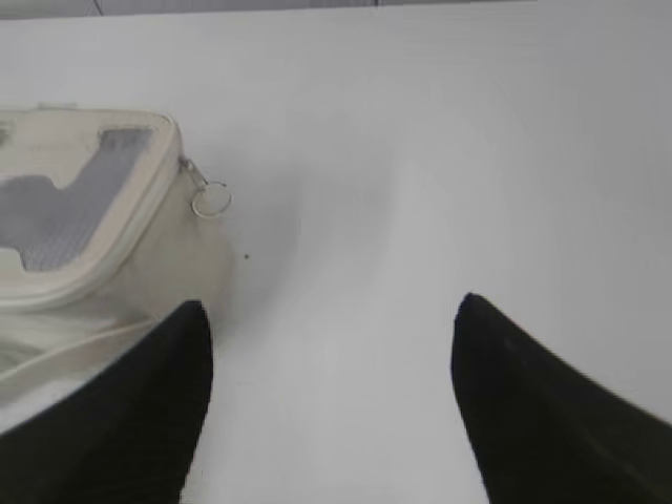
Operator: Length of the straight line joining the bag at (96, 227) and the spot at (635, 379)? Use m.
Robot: 0.349 m.
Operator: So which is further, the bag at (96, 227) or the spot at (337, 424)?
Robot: The spot at (337, 424).
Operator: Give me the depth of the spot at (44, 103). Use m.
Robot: 0.598 m.
